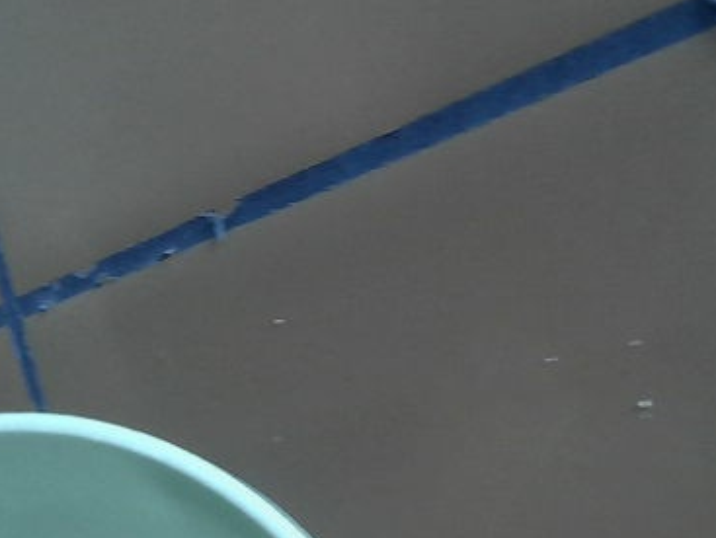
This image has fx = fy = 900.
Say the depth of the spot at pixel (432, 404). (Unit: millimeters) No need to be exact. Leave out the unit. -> 292
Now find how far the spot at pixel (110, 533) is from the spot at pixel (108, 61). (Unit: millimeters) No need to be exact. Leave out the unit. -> 226
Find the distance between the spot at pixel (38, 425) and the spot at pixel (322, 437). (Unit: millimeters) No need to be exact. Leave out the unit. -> 156
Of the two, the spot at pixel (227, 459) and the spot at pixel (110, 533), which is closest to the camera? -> spot at pixel (110, 533)
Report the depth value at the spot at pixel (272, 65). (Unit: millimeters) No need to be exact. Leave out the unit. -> 315
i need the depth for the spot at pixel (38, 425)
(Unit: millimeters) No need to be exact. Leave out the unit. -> 170
